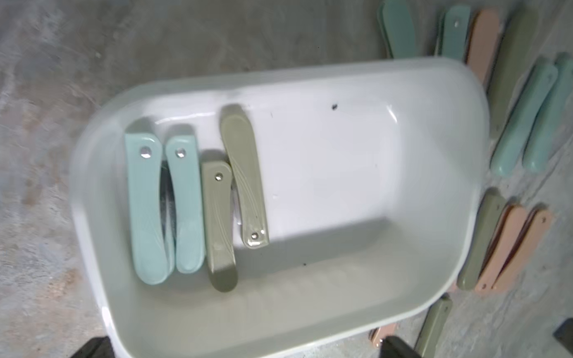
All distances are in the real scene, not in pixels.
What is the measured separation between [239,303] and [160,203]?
4.15 inches

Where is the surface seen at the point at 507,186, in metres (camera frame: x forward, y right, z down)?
(0.321, 0.218, 0.008)

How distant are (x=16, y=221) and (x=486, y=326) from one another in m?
0.491

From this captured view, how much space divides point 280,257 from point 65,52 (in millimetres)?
204

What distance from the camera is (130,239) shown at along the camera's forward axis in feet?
0.556

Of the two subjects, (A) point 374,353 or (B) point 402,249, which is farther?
(A) point 374,353

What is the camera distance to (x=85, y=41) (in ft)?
0.505

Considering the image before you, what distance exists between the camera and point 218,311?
0.710ft

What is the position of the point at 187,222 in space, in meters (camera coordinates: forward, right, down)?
(0.186, -0.070, 0.029)

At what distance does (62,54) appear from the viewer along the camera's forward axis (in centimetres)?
15.1

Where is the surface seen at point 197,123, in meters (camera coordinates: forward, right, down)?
(0.187, -0.062, -0.036)

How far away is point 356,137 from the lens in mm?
240

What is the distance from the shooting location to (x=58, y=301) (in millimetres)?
176

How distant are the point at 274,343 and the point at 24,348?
0.613 feet

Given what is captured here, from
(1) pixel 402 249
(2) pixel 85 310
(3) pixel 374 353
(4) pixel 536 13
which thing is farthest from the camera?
(3) pixel 374 353

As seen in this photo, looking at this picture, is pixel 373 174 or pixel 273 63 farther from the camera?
pixel 373 174

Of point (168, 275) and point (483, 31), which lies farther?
point (483, 31)

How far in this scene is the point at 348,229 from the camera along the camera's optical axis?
0.257 metres

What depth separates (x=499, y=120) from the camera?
0.287 meters

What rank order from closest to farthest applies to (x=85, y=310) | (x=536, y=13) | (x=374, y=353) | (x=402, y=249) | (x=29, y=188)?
1. (x=29, y=188)
2. (x=85, y=310)
3. (x=402, y=249)
4. (x=536, y=13)
5. (x=374, y=353)

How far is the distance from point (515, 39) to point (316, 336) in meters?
0.280

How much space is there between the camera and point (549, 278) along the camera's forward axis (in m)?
0.393

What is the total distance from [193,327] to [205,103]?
6.24 inches
